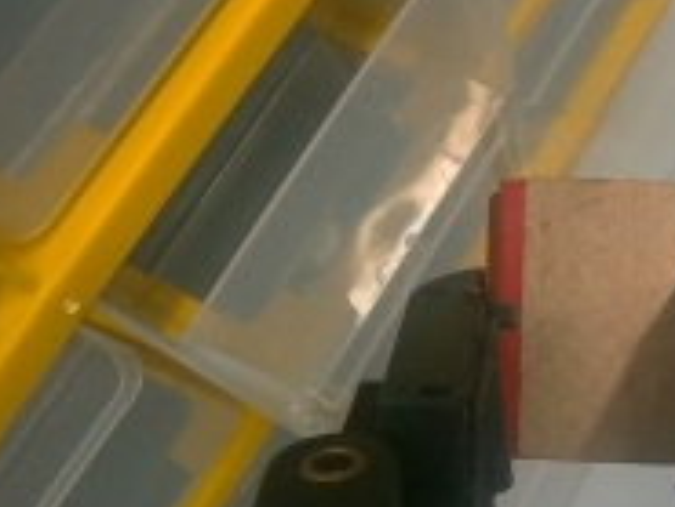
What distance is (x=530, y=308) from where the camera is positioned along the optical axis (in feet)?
0.275

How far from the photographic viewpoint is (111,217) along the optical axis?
0.509 feet

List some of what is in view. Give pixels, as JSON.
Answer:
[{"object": "clear plastic drawer", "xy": [465, 151]}]

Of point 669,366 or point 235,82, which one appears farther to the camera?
point 235,82

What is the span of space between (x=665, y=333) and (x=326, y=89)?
205 millimetres

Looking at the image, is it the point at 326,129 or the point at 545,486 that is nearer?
the point at 545,486

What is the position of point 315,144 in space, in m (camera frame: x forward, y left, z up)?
(0.168, 0.004, 0.022)

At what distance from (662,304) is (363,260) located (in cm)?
10.8

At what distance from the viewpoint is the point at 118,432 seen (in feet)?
0.671

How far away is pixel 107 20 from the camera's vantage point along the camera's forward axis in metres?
0.152

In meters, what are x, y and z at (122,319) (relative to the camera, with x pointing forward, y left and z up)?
(0.165, 0.040, -0.013)

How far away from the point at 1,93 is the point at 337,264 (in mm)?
70

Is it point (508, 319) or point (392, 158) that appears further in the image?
point (392, 158)

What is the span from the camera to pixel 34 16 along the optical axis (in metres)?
0.145

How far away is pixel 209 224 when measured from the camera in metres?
0.266

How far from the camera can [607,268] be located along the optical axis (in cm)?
8.2

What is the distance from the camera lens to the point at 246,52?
0.163 m
